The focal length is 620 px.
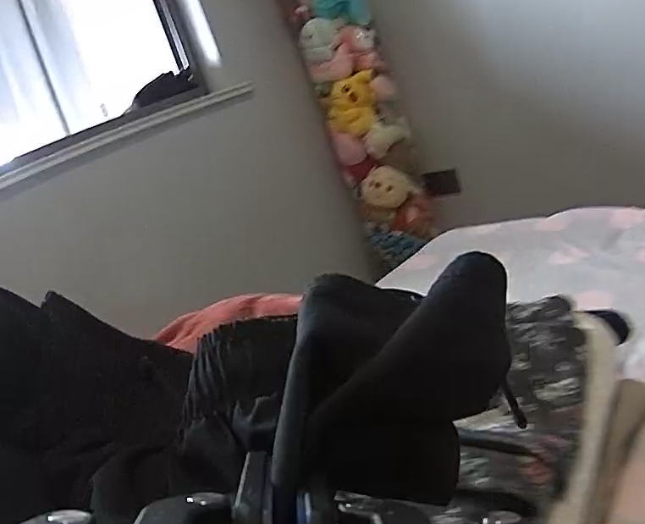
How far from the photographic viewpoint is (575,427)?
45.3 cm

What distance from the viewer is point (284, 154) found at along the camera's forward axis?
2.051 meters

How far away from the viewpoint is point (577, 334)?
537 millimetres

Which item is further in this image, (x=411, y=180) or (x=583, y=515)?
(x=411, y=180)

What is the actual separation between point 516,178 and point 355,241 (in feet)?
2.035

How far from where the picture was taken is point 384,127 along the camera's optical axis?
2.076 metres

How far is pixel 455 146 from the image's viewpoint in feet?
6.878

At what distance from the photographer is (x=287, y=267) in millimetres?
2039

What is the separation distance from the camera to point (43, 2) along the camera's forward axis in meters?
2.410

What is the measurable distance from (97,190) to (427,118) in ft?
3.710

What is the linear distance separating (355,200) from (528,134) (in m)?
0.653

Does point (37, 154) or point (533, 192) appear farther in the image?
point (533, 192)

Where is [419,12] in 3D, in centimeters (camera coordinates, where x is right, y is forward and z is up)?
(32.3, 195.5, 82.3)

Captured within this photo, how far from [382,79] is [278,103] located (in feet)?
1.144

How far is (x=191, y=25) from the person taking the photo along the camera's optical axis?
1.869 metres

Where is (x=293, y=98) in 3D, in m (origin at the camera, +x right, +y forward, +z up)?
(-0.094, 2.093, 0.553)

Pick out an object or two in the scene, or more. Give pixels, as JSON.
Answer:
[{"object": "black shorts", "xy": [383, 377]}]

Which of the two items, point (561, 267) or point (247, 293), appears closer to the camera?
point (561, 267)
